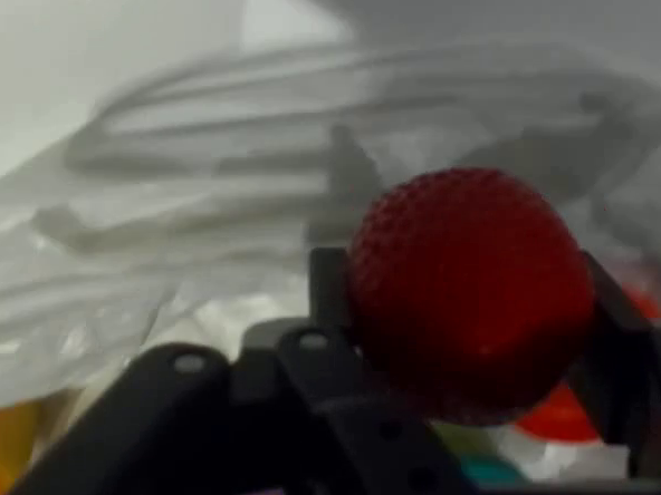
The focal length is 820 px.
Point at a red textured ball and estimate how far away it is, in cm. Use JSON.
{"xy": [468, 289], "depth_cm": 13.4}
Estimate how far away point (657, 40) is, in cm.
23.5
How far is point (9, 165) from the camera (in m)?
0.247
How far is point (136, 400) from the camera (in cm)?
10.9
